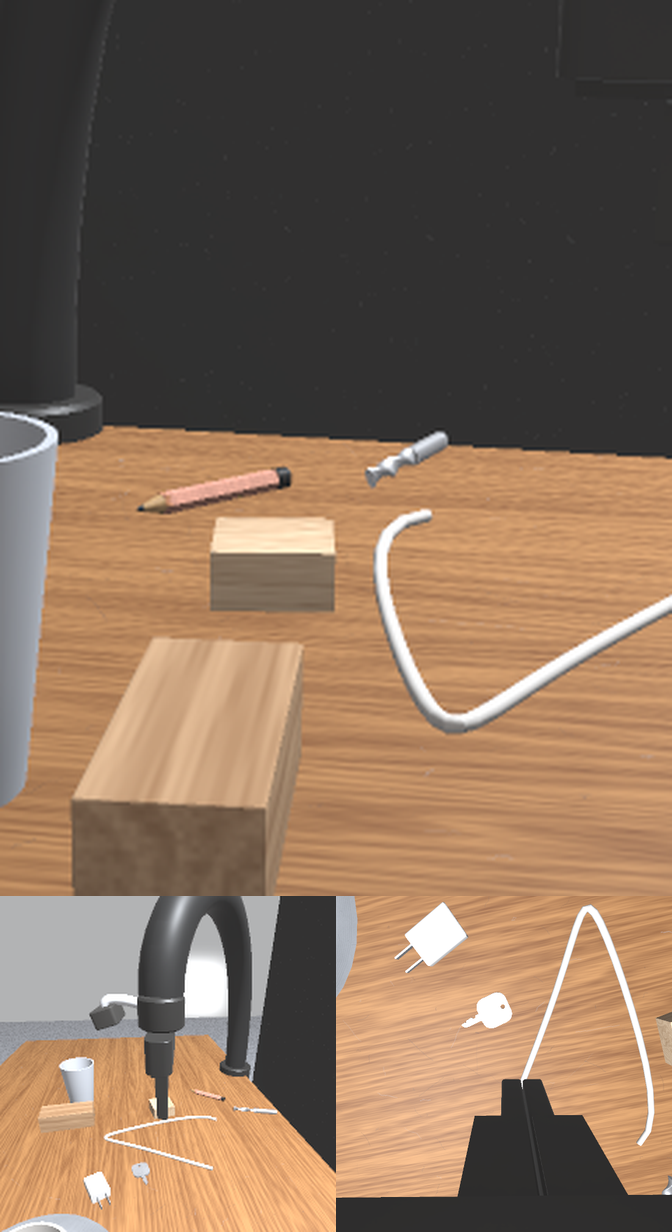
Any idea how far the key at [491, 1011] is from the charger at [434, 937]?
Answer:
0.074 meters
Which is farther from the spot the photo was taken from, the point at [662, 1057] or the charger at [434, 937]?
Answer:
the point at [662, 1057]
What's the camera depth reading for the key at [491, 1011]?
Answer:
0.240 meters
How far does the point at [580, 923] lie from the point of view of this shot?
Answer:
0.216 meters
camera to the point at [400, 939] distance pls
Answer:
0.223 meters
